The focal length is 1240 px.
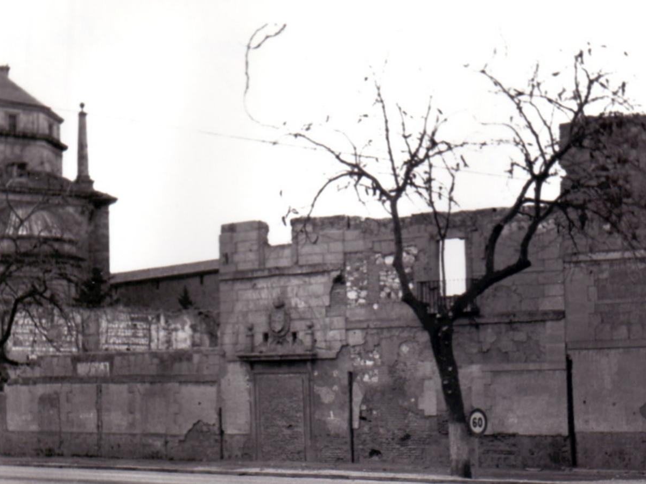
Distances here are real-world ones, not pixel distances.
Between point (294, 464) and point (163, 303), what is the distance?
1784 inches

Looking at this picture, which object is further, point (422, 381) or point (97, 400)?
point (97, 400)

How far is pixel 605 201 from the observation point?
23.9 meters

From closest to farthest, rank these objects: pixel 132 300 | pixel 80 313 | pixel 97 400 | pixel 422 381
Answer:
pixel 422 381
pixel 97 400
pixel 80 313
pixel 132 300

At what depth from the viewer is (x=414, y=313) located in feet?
91.2

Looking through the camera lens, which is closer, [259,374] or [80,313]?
[259,374]

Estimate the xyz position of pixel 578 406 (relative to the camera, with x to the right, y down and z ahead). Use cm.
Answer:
(535, 345, 2600)

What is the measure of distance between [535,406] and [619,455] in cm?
207

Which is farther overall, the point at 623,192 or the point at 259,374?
the point at 259,374

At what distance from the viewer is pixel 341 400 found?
2939 cm

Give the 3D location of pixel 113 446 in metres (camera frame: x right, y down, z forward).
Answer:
(-5.66, 5.51, 33.48)

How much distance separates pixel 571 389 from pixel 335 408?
6012 mm

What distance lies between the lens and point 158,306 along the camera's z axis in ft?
240

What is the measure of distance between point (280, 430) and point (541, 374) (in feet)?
23.4

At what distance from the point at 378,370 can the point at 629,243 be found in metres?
7.23

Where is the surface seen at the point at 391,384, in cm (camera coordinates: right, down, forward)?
(158, 329, 2866)

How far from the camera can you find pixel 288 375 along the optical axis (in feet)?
99.4

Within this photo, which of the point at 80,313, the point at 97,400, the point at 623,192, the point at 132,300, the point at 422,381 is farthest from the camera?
the point at 132,300

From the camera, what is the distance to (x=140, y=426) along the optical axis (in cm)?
3292

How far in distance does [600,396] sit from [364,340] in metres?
5.93

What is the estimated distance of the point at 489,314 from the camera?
27.2 metres

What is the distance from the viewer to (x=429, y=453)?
27.9 meters

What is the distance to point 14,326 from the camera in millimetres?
52838
